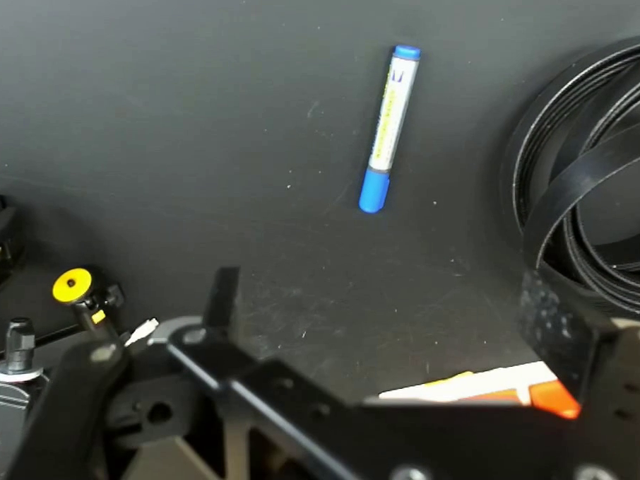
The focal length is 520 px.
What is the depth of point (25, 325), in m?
0.418
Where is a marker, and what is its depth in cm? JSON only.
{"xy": [388, 128], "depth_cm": 39.5}
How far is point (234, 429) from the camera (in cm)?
9.7
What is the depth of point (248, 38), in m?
0.378
